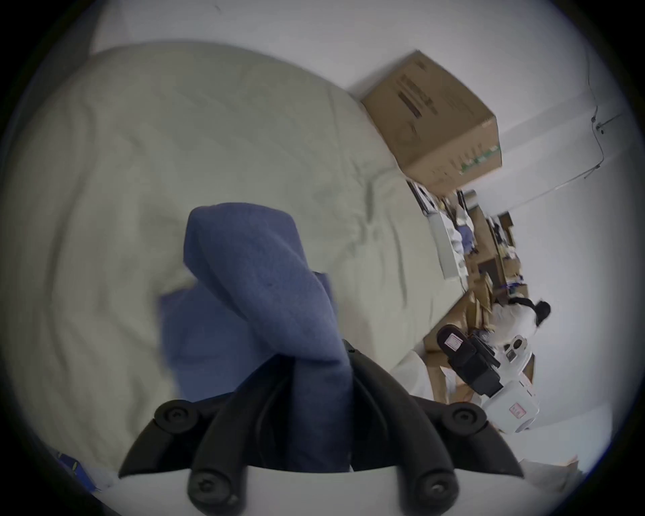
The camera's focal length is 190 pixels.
Tell which is farther away: the surface at (x=254, y=400) or the surface at (x=432, y=236). Tell me briefly. Answer: The surface at (x=432, y=236), I'd say.
What is the depth value of the surface at (x=377, y=328)? [m] Tell me briefly. Answer: I'd estimate 0.331 m.
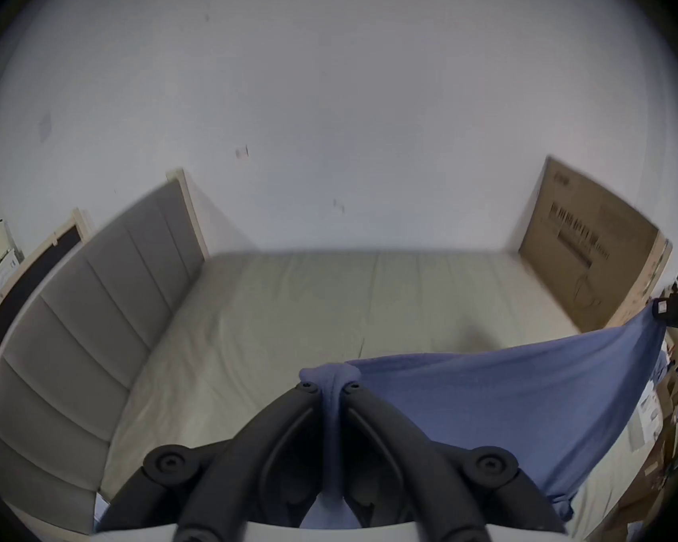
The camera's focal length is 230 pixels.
Tell which is farther away: the surface at (x=185, y=319) or the surface at (x=451, y=215). Tell me briefly. Answer: The surface at (x=451, y=215), I'd say.
What is the depth value of the surface at (x=365, y=216)? [m] Tell me briefly. Answer: I'd estimate 0.839 m.
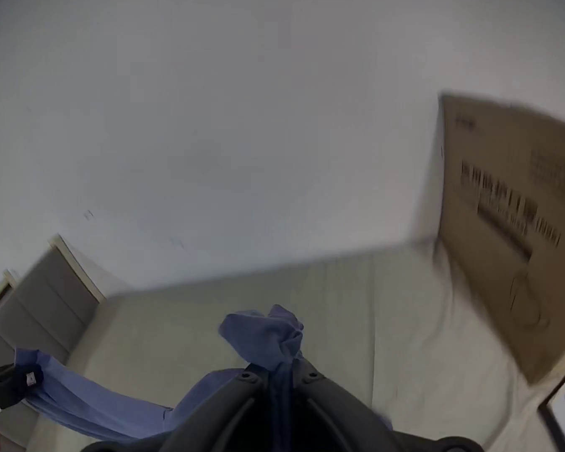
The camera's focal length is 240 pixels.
Tell which is farther away: the surface at (x=253, y=130) or the surface at (x=406, y=393). Tell me briefly. Answer: The surface at (x=253, y=130), I'd say.
What is the depth value of the surface at (x=392, y=120)? [m] Tell me briefly. Answer: I'd estimate 0.578 m.
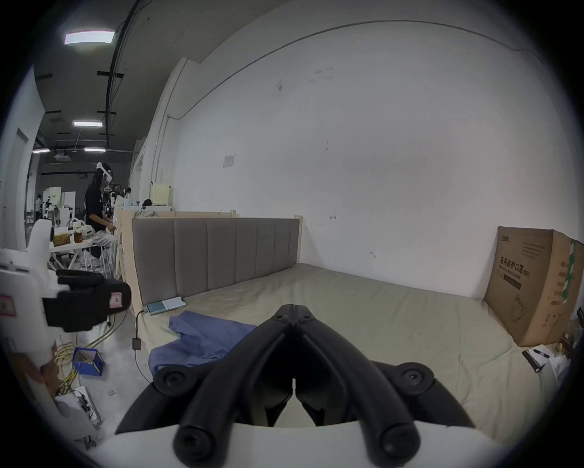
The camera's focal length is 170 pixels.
Tell which is farther away: the surface at (x=434, y=205) or the surface at (x=147, y=158). Tell me briefly. Answer: The surface at (x=147, y=158), I'd say.
What is the depth value of the surface at (x=373, y=307)? [m] Tell me briefly. Answer: I'd estimate 0.703 m.
